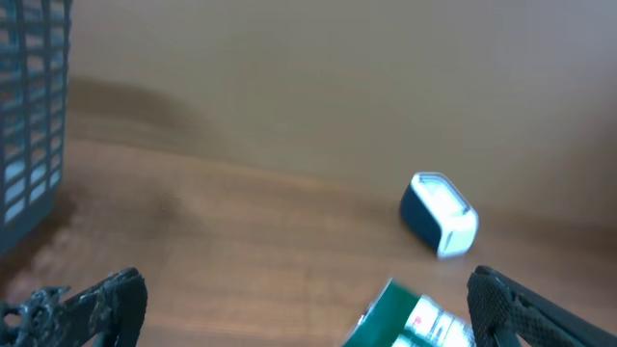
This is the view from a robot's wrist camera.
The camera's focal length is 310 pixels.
Operator: teleop check: sideways distance from claw to the gray basket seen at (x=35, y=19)? I need it in inches.
Robot: 9.0 in to the left or so.
Operator: teleop check: sideways distance from claw to the package seen at (x=403, y=321)? I need it in inches.
Robot: 3.9 in to the right or so.
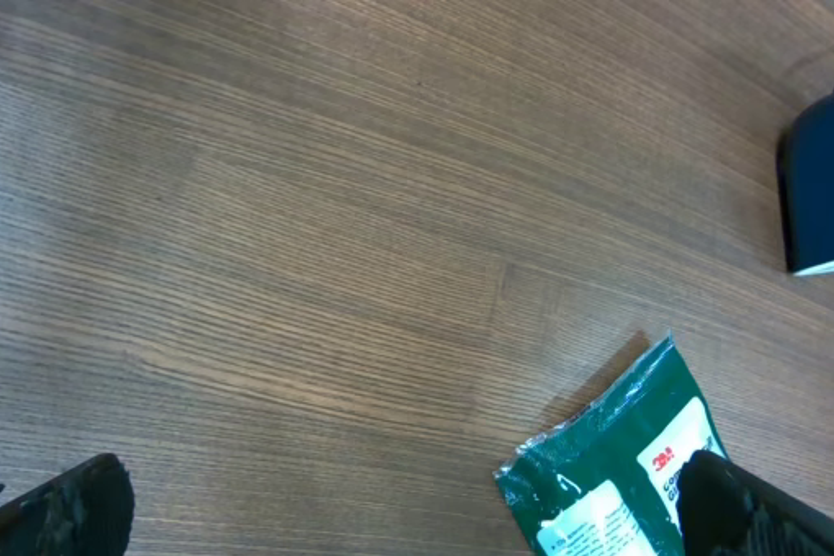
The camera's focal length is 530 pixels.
Operator: teleop check: sideways distance from claw to the package? I need it in inches.
Robot: 3.8 in to the right or so.
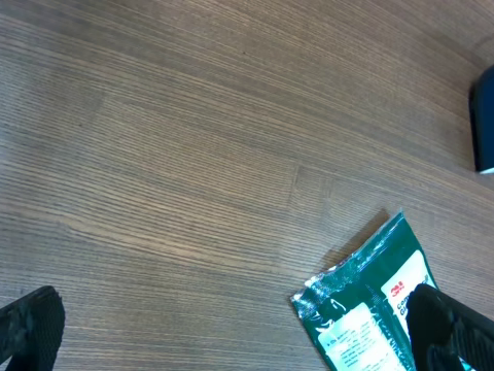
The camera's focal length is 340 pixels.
Operator: teleop check: sideways distance from claw to the package? I need it in inches.
Robot: 3.8 in to the right or so.
